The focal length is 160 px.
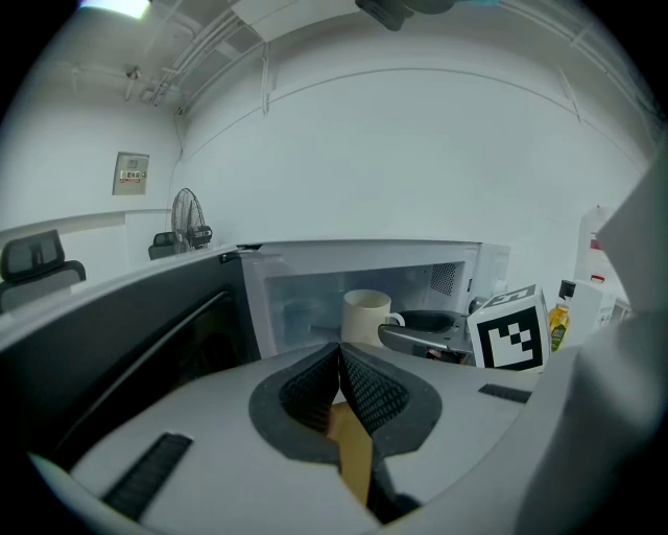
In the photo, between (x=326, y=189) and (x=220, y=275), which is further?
(x=326, y=189)

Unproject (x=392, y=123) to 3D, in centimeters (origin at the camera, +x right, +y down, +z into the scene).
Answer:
(32.3, -80.2, 67.5)

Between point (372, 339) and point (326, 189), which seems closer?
point (372, 339)

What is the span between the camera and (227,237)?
1.248 metres

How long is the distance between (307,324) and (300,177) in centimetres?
92.2

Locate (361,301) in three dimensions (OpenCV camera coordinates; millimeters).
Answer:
(45, 60, 266)

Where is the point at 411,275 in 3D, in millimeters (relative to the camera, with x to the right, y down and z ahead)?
(163, 19, 318)

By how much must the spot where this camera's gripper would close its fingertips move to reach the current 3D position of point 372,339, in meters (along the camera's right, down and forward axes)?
(0.048, 0.058, 0.115)

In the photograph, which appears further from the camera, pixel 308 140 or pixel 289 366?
pixel 308 140

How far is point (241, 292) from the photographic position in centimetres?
10.6

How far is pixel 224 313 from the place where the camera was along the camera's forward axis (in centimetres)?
8.2

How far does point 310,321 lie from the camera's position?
1.154 ft

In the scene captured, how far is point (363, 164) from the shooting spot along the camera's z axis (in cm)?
78.3

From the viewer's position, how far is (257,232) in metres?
1.115

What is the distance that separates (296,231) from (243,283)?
942 mm

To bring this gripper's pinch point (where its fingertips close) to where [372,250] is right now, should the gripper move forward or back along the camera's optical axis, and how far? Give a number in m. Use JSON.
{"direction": "forward", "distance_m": 0.041}

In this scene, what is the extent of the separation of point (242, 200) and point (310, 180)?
626 mm

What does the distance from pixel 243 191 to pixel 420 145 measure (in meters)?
1.261

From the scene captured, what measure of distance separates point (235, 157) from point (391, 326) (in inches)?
64.01

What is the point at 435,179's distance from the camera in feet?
2.224

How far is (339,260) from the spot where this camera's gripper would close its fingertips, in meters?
0.068

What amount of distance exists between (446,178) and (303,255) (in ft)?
3.008

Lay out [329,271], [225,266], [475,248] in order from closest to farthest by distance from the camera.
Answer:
[225,266], [329,271], [475,248]

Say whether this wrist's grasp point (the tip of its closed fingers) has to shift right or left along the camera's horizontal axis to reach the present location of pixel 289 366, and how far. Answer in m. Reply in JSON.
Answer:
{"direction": "left", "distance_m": 0.032}

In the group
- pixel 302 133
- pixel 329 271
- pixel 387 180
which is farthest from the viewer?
pixel 302 133

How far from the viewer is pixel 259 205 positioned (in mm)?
1060

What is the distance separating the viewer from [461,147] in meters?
0.584
